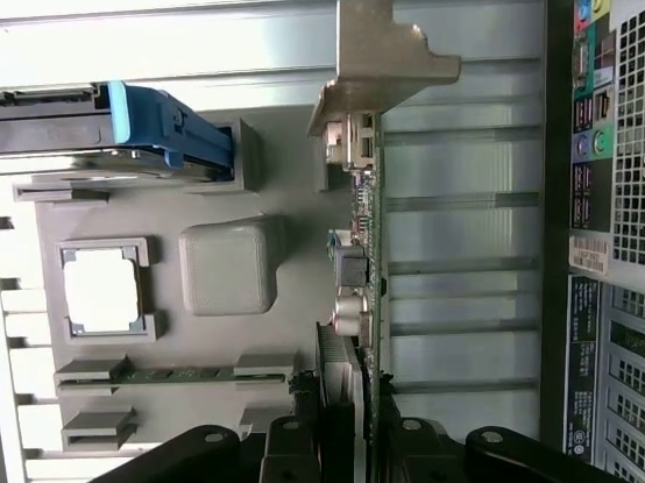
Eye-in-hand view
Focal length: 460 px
Looking at this photo, what's the depth of the surface at x=252, y=76 (inches)? Reply in plain English. Answer: 11 in or so.
Estimate depth: the blue handle at pixel x=171, y=132. (Unit: inches) Reply in plain English. Answer: Close to 6 in.
Which one is closer up, the square processor at pixel x=101, y=291 or the gpu at pixel x=366, y=271? Reply in plain English. Answer: It's the gpu.
How far is the narrow memory stick at pixel x=177, y=376 from me, looking through this camera (inches)? Reply in plain English. Answer: 11 in, roughly.
